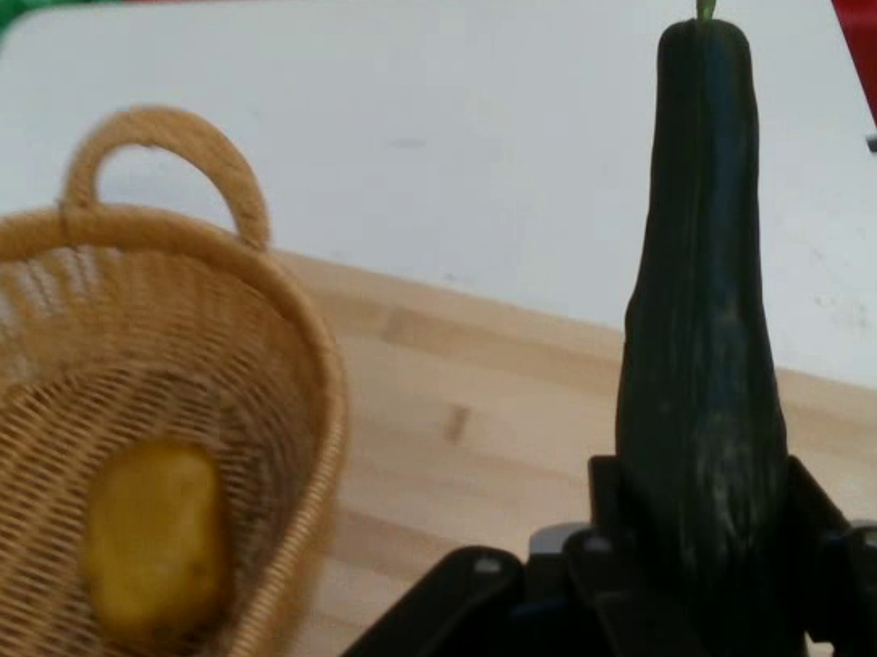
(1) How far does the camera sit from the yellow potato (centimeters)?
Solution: 38.4 centimetres
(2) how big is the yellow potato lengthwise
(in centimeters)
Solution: 8.7 centimetres
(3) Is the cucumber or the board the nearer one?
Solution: the cucumber
